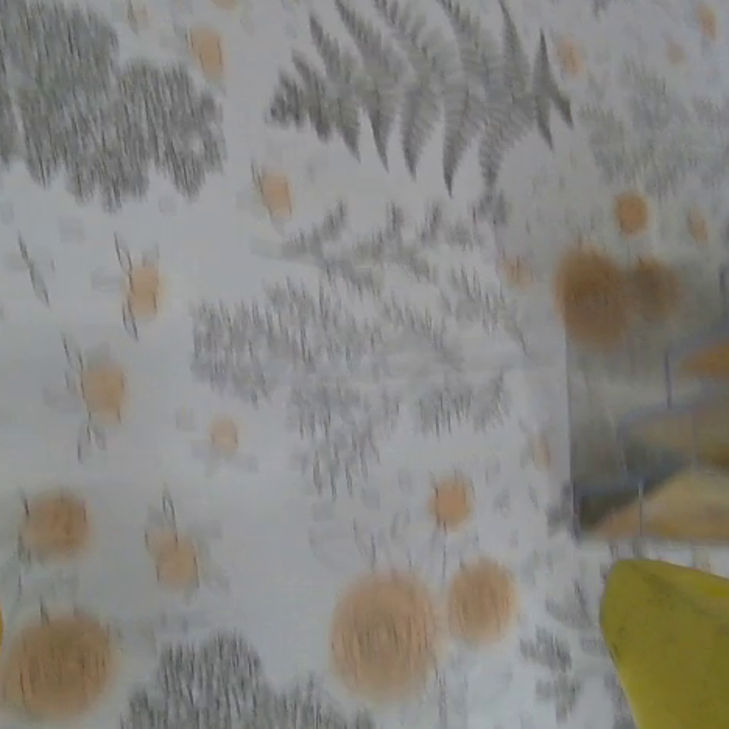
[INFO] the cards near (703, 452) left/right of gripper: right
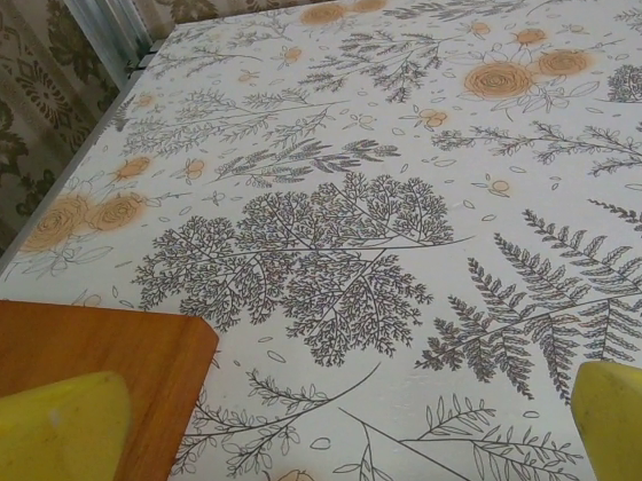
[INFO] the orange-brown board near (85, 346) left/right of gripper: left
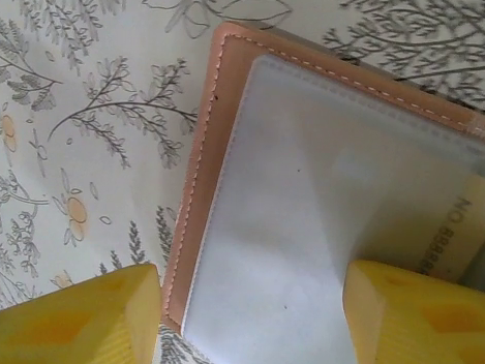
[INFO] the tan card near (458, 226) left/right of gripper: right
